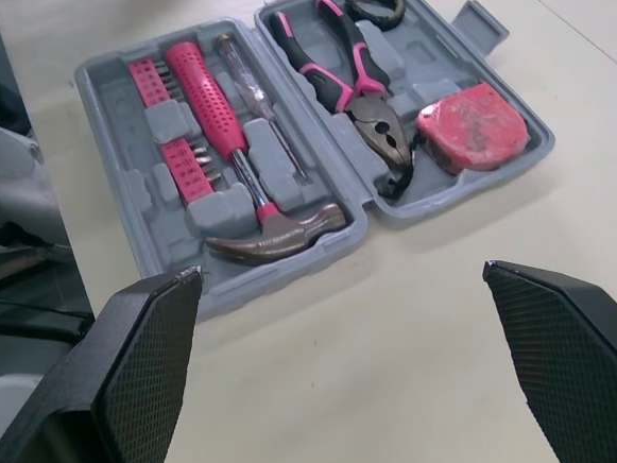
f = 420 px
Query: How far into the scene is the point at (418,326), counting from the camera (centimetres)? Round it. Use a full sentence.
Result: The point at (418,326) lies at roughly 22 cm from the camera.
Query: How far into the scene is the point at (121,349), counting from the camera (centimetres)? Round it. Use a full sentence.
Result: The point at (121,349) lies at roughly 6 cm from the camera.
Query: How far into the scene is the point at (343,356), counting from the camera (centimetres)? Round it. Use a full sentence.
Result: The point at (343,356) lies at roughly 21 cm from the camera.
Query: How far into the scene is the point at (112,203), counting from the camera (centimetres)? Round it. Use a full sentence.
Result: The point at (112,203) lies at roughly 25 cm from the camera.
